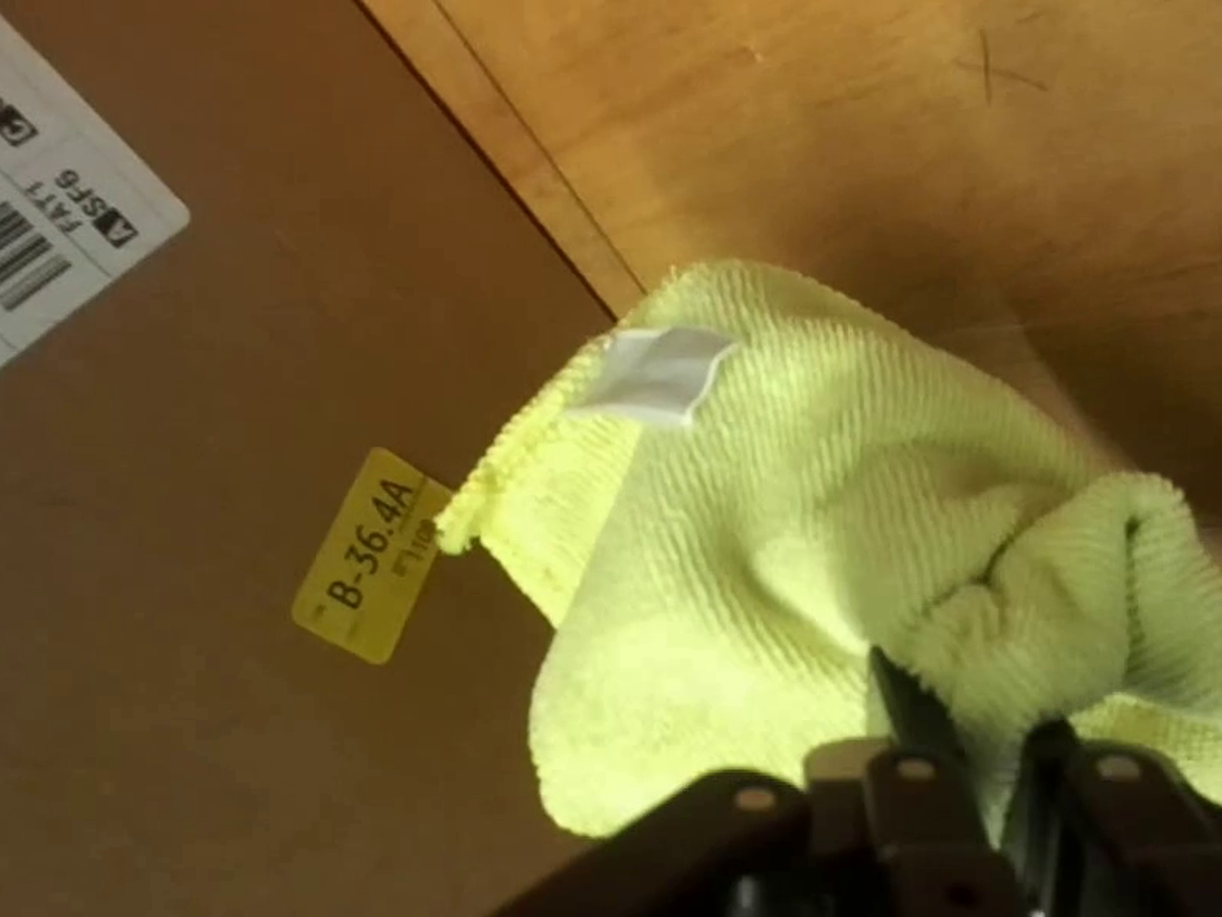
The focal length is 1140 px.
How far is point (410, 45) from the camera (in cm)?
29.3
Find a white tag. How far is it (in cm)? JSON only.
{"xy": [655, 374], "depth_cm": 17.8}
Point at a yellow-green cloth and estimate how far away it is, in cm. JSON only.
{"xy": [743, 512], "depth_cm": 17.4}
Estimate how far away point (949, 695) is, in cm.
15.0
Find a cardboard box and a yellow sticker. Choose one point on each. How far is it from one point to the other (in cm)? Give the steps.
Cardboard box: at (137, 698), depth ≈ 21.5 cm
Yellow sticker: at (371, 556), depth ≈ 25.5 cm
Gap in the image plane ≈ 4.1 cm
Depth gap = 25.5 - 21.5 = 4.0 cm
Total distance = √(gap in the image plane² + depth gap²) = √(4.1² + 4.0²) = 5.7 cm
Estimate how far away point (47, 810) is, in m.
0.202
